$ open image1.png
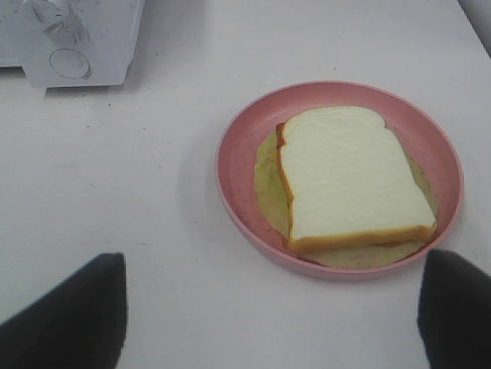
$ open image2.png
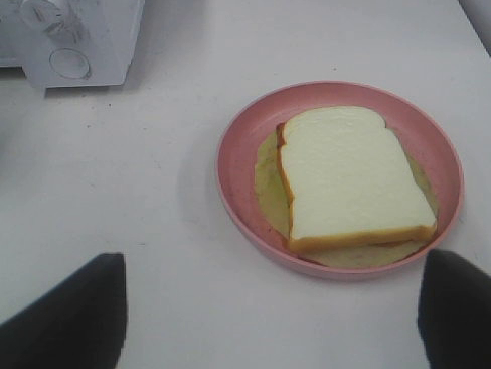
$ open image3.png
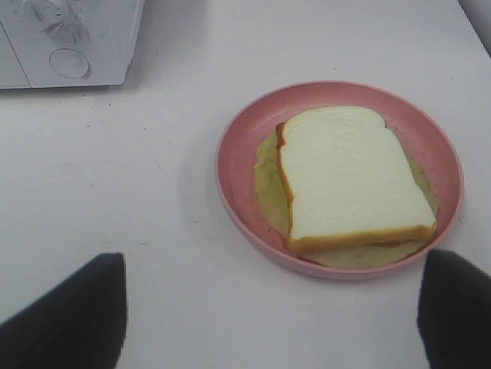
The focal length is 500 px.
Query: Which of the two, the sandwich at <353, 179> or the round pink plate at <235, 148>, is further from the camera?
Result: I'd go with the round pink plate.
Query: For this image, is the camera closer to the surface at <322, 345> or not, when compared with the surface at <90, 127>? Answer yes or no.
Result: yes
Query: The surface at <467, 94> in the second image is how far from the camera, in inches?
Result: It's roughly 20.0 inches from the lens.
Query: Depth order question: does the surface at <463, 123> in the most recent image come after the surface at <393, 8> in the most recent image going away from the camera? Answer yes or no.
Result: no
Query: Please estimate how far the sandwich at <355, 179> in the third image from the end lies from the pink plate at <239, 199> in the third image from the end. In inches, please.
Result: Close to 4.0 inches.
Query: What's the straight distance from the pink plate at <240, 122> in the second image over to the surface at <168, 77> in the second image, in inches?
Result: ~5.2 inches
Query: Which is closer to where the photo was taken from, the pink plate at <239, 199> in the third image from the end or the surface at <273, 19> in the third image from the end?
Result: I'd say the pink plate at <239, 199> in the third image from the end.
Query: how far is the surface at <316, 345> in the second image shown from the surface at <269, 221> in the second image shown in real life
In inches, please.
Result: Approximately 4.0 inches.
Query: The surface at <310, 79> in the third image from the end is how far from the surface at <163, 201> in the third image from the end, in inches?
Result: approx 8.4 inches
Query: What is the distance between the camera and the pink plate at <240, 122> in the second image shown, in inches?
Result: Approximately 18.0 inches.
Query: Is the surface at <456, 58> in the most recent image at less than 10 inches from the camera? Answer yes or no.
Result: no
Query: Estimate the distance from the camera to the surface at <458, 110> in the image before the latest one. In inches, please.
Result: Roughly 19.4 inches from the viewpoint.
